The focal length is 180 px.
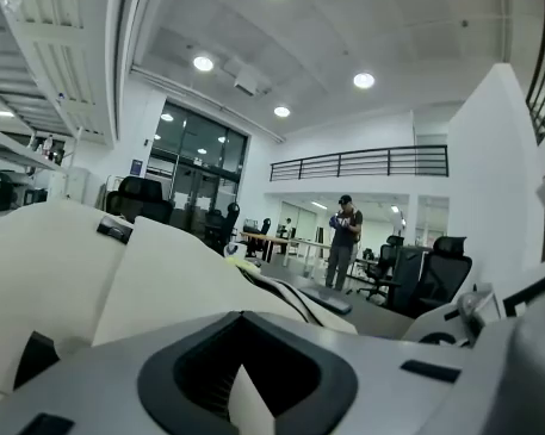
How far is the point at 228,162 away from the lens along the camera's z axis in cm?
647.9

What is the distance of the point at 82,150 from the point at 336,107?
7.88m

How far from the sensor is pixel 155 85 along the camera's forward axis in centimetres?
398.6

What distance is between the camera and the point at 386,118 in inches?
186.10

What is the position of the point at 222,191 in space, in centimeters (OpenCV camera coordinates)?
(-183.3, -99.1, 643.1)

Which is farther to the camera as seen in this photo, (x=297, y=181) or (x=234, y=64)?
(x=297, y=181)

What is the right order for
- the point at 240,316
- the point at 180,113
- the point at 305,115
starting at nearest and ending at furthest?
1. the point at 240,316
2. the point at 180,113
3. the point at 305,115

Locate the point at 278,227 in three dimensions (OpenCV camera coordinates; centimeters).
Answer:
(26.5, 41.0, 783.6)

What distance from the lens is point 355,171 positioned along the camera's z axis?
514.8 centimetres

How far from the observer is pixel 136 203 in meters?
1.11

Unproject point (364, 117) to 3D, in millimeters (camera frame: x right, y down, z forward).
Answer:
(2999, -3153, 5203)

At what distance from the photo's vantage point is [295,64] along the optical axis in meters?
4.50

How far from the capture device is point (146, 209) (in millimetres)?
1145

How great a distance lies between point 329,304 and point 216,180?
6.35m

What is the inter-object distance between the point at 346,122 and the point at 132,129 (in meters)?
6.61

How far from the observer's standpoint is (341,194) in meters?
5.51

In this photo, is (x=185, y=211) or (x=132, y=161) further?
(x=185, y=211)

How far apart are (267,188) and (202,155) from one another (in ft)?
9.62

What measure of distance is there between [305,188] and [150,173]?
5.07m

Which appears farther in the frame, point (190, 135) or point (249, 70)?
point (190, 135)

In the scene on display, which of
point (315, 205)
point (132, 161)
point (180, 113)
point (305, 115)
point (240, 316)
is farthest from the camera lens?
point (315, 205)

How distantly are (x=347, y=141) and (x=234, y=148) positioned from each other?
401.8 centimetres

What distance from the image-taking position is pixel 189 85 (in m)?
4.56
